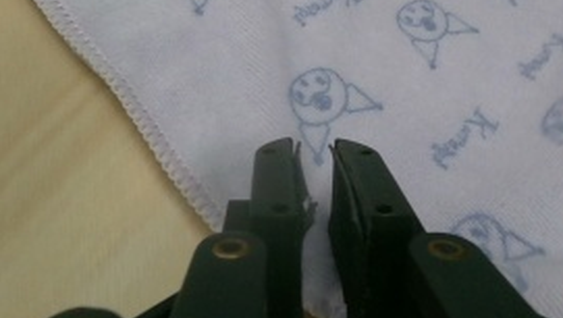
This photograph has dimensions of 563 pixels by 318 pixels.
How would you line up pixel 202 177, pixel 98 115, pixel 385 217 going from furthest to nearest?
pixel 98 115, pixel 202 177, pixel 385 217

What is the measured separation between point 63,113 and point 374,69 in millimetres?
92

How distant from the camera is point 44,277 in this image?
10.0cm

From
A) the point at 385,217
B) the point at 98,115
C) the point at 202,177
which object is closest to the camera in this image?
the point at 385,217

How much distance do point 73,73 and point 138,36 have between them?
0.021 metres

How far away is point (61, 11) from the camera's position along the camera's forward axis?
0.115 meters

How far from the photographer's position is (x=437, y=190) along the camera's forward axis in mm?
122

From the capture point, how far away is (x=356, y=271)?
8.2 cm

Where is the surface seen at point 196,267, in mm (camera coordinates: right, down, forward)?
(-12, 16, 65)

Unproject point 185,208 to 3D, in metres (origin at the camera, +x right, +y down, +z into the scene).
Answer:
(-0.021, 0.011, 0.100)

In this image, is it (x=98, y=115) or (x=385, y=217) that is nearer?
(x=385, y=217)

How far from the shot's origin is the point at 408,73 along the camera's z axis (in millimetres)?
147

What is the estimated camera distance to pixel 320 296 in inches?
3.73

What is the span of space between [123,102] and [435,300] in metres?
0.079

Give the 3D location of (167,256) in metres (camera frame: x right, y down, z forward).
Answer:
(-0.028, 0.023, 0.108)

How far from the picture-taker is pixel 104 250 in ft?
0.346

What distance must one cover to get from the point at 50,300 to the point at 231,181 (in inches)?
1.87

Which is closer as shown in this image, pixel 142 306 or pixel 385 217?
pixel 385 217

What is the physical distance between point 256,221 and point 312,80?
0.215ft

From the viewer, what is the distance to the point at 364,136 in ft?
0.412

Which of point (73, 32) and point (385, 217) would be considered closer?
point (385, 217)

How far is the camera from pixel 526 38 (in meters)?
0.172
